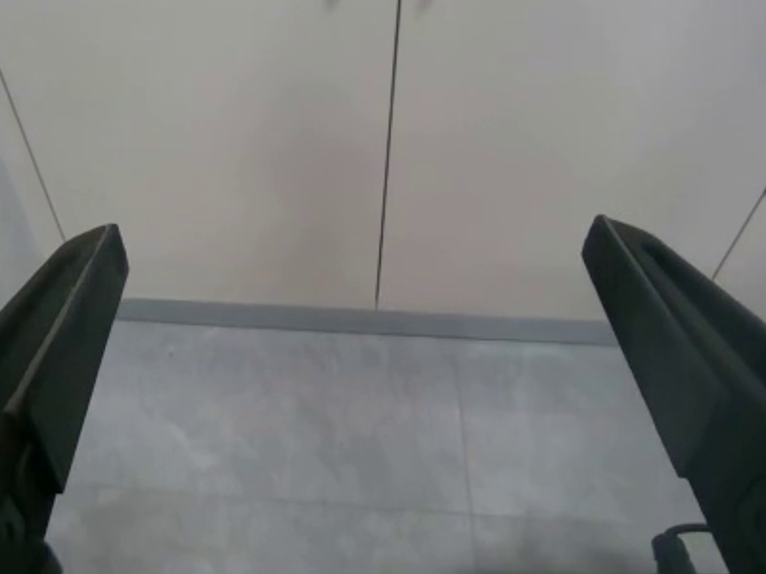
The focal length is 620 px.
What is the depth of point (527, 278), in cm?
80.0
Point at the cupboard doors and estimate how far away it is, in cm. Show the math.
Pixel: (198, 110)
Edge pixels: (20, 112), (387, 112)
Span in pixels = 387 - 20 = 367 px
Actual span ~ 40.4 cm
Depth = focal length * actual span / span in pixels = 620 * 40.4 / 367 = 68.3 cm
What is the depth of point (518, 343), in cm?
98.4
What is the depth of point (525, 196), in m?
0.704
